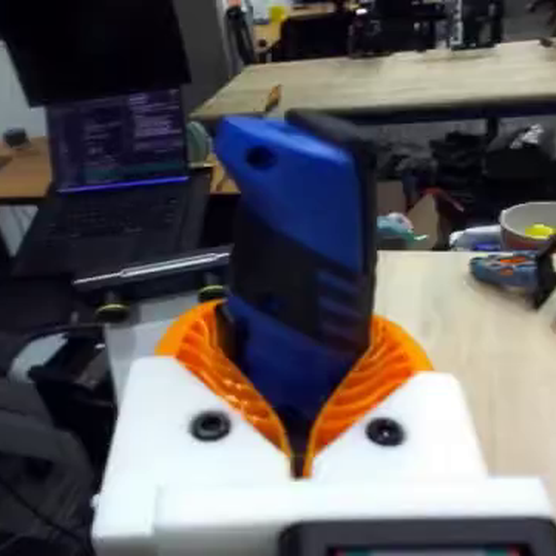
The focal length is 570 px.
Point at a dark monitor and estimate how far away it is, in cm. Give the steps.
Position in the image: (98, 48)
Edges: (10, 52), (184, 52)
Apparent size = 184 - 10 = 174 px
Actual size: about 60.2 cm
Depth = focal length * actual size / apparent size = 570 * 60.2 / 174 = 197.2 cm
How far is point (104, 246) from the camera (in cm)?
109.7
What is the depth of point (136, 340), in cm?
35.9
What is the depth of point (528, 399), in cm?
62.6
